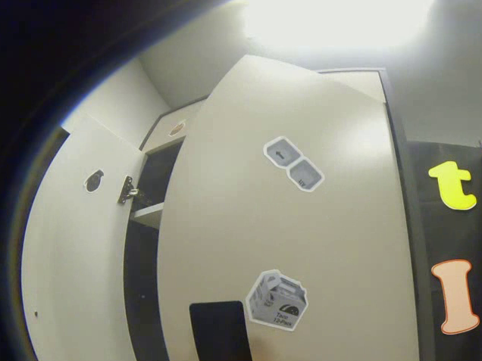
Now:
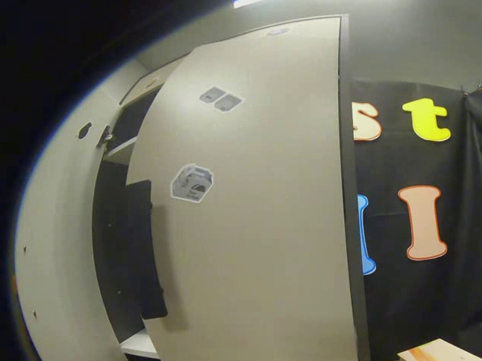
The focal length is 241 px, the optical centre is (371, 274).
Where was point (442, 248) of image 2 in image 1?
[474, 321]
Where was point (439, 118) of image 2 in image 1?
[464, 183]
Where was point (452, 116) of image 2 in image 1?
[475, 179]
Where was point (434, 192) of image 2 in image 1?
[465, 266]
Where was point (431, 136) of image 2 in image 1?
[458, 204]
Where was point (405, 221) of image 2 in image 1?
[439, 297]
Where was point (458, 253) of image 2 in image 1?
out of view
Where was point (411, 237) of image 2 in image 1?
[445, 312]
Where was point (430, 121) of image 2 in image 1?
[456, 187]
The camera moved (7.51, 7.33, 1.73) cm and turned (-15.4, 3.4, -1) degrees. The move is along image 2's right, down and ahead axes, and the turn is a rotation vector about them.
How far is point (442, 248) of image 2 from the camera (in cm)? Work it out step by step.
Same point in image 1: (474, 321)
Lens distortion: too large to triangulate
Depth by eye ≈ 83.9 cm
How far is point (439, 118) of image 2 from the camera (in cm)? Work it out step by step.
Same point in image 1: (464, 183)
Lens distortion: too large to triangulate
Depth by eye ≈ 78.6 cm
